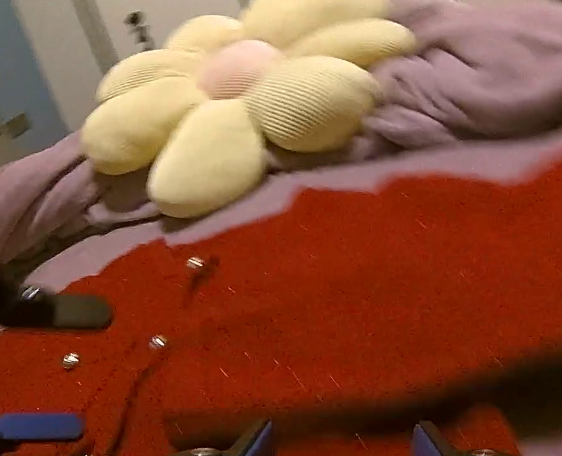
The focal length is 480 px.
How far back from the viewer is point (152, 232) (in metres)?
0.675

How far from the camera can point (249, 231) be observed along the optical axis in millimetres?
474

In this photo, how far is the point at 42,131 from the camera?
2.375 m

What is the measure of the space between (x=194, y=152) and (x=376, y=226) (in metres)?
0.357

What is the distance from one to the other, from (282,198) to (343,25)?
32.6 centimetres

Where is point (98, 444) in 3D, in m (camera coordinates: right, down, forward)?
(-0.120, 0.131, 0.266)

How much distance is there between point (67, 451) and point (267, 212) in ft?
1.144

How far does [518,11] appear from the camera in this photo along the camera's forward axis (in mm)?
507

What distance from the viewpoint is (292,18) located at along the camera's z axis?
77.8 centimetres

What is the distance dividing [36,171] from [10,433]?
2.177 feet

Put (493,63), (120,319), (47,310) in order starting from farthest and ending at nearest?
(493,63) → (120,319) → (47,310)

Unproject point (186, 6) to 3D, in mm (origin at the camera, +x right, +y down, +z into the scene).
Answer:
(-480, -1094, 2125)

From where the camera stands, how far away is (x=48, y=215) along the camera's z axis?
0.780 meters

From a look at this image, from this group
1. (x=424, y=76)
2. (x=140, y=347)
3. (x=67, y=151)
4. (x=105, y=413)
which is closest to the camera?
(x=105, y=413)

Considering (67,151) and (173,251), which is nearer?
(173,251)

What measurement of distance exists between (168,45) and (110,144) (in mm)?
283

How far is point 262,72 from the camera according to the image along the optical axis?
0.730m

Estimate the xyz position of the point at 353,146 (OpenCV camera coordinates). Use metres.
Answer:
(0.088, -0.102, 0.584)

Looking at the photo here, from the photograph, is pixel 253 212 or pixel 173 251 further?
pixel 253 212

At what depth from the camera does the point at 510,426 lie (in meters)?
0.184

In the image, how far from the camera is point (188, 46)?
33.03 inches

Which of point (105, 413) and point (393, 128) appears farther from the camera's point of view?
point (393, 128)

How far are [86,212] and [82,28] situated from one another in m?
1.976
